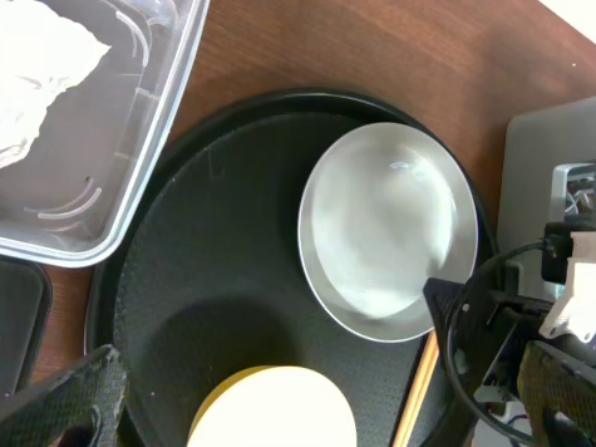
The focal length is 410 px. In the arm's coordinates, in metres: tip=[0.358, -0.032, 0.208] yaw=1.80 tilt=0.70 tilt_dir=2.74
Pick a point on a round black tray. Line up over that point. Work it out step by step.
Round black tray: pixel (203, 306)
Going straight down, the gripper lands at: (188, 293)
Error right in the picture ≈ 0.011 m
Error up in the picture ≈ -0.010 m
Picture right, in the arm's axes = (cos(yaw), sin(yaw)) = (cos(1.80), sin(1.80)) = (-0.227, 0.974)
Picture up, in the arm's axes = (-sin(yaw), cos(yaw)) = (-0.974, -0.227)
Move = error right × picture right + error up × picture up = 0.011 × (-0.227, 0.974) + (-0.010) × (-0.974, -0.227) = (0.007, 0.013) m
New position = tip + move = (0.358, -0.032) + (0.007, 0.013) = (0.365, -0.019) m
Length of the move = √(0.007² + 0.013²) = 0.015 m
Lined up to begin with (within 0.02 m)? 0.015 < 0.02, so yes
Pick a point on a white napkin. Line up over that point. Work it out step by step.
White napkin: pixel (11, 53)
Going straight down, the gripper lands at: (188, 293)
Error right in the picture ≈ -0.106 m
Error up in the picture ≈ 0.137 m
Picture right, in the arm's axes = (cos(yaw), sin(yaw)) = (cos(1.80), sin(1.80)) = (-0.227, 0.974)
Picture up, in the arm's axes = (-sin(yaw), cos(yaw)) = (-0.974, -0.227)
Move = error right × picture right + error up × picture up = -0.106 × (-0.227, 0.974) + 0.137 × (-0.974, -0.227) = (-0.109, -0.134) m
New position = tip + move = (0.358, -0.032) + (-0.109, -0.134) = (0.249, -0.166) m
Length of the move = √((-0.109)² + (-0.134)²) = 0.173 m
Lined up to begin with (within 0.02 m)? 0.173 ≥ 0.02, so no
